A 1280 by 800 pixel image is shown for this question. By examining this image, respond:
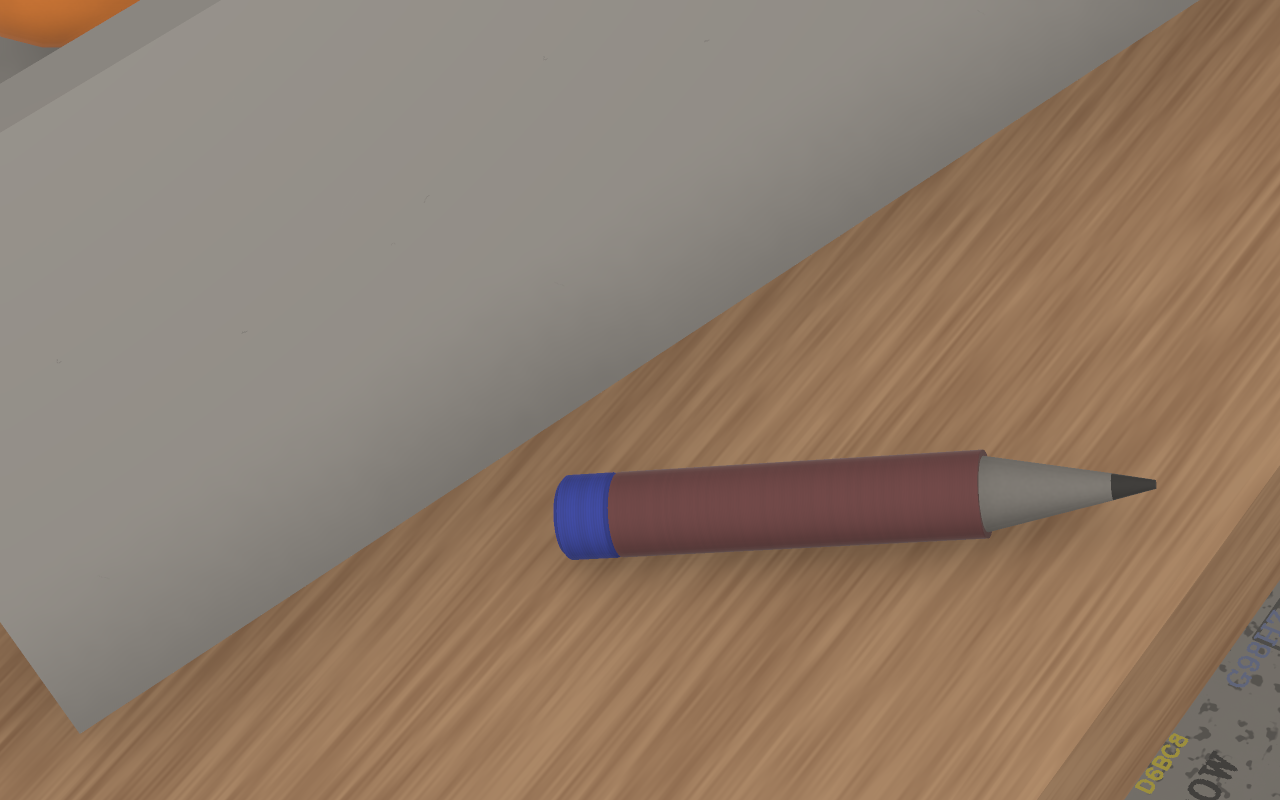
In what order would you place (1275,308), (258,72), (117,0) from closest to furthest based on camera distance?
1. (258,72)
2. (1275,308)
3. (117,0)

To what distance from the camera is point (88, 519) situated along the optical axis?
473 mm

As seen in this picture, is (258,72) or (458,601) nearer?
(258,72)

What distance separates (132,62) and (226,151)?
2.5 centimetres

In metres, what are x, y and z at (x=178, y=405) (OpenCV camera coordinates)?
(-0.079, 0.001, 0.470)

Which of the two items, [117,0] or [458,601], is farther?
[117,0]

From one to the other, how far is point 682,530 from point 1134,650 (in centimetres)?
8.1

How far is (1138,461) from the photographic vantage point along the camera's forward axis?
47.5cm

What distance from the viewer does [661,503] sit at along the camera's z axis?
478 mm

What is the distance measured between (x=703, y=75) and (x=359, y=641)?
0.120 m

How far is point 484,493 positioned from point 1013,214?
11.5 cm

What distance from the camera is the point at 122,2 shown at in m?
0.607

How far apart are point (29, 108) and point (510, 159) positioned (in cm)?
9.0

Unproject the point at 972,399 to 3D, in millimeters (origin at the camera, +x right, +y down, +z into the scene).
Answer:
(60, 0, 495)

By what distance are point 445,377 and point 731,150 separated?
0.222 ft

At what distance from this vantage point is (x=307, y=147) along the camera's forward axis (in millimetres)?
455

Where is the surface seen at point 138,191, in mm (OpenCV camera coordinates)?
(-81, -34, 442)

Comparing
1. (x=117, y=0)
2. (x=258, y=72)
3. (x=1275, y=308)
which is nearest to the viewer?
(x=258, y=72)

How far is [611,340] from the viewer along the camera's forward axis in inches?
20.31

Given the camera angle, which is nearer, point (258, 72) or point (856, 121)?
point (258, 72)

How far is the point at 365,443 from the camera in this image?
0.497 m

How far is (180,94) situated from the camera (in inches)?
17.19

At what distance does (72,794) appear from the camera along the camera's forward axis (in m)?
0.489
